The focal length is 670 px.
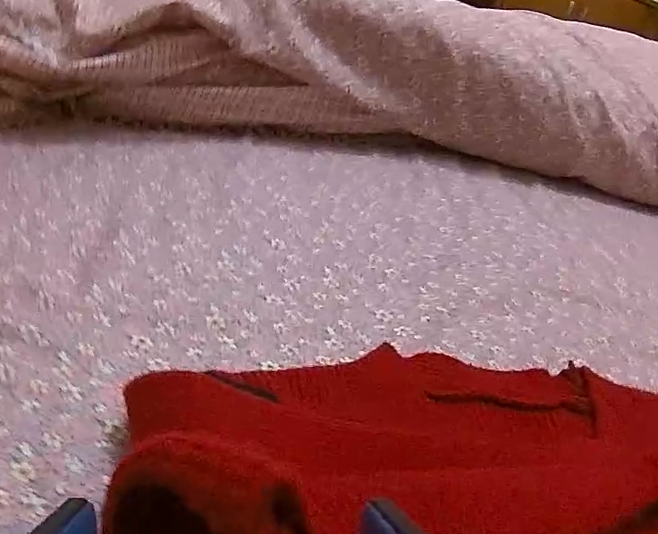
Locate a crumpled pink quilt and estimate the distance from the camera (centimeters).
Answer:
(231, 20), 55.3 centimeters

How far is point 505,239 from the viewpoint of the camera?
0.587 meters

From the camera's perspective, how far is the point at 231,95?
59.0cm

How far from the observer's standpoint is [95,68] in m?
0.523

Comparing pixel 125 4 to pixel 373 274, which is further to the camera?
pixel 125 4

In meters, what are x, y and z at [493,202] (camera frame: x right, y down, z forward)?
(0.163, -0.066, 0.648)

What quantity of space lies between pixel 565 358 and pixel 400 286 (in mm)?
129

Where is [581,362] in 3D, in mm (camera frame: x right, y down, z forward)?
(182, 63, 453)

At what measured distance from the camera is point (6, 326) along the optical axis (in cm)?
32.2

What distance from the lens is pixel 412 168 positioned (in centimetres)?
65.9

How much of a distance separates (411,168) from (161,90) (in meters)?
0.251

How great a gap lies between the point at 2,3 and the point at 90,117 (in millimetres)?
137

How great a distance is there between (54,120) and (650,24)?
86.66 inches

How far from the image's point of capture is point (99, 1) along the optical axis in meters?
0.541

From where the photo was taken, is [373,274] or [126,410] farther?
[373,274]

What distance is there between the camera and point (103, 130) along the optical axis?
56.3cm

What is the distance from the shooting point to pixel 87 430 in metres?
0.278

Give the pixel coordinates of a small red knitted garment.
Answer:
(482, 457)

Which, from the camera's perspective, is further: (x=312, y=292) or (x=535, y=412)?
(x=312, y=292)
